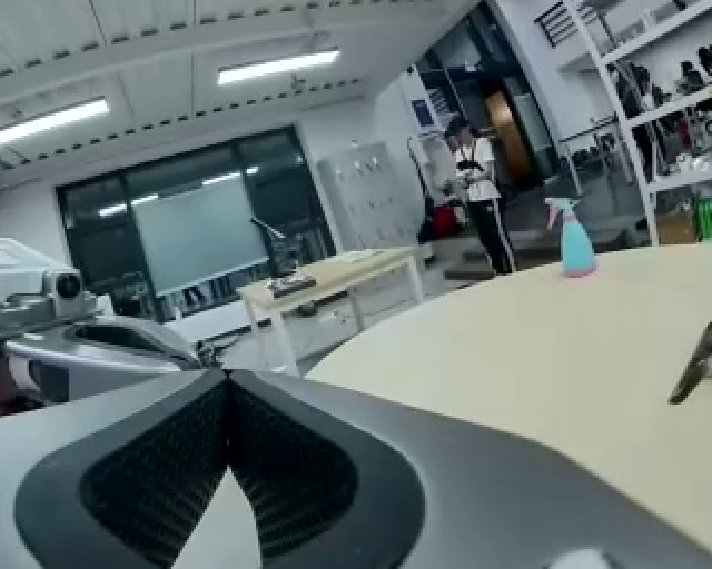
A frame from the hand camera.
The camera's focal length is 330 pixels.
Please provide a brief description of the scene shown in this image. A gripper is seen close up beside a pale, curved table holding a spray bottle, in a bright room with another table, shelving and a person standing in the background.
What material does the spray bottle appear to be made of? Plastic
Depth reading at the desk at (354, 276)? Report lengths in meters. 2.02
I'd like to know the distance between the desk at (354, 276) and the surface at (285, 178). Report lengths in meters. 2.99
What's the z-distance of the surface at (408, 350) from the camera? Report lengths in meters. 0.86
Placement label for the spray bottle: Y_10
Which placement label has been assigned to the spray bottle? Y_10
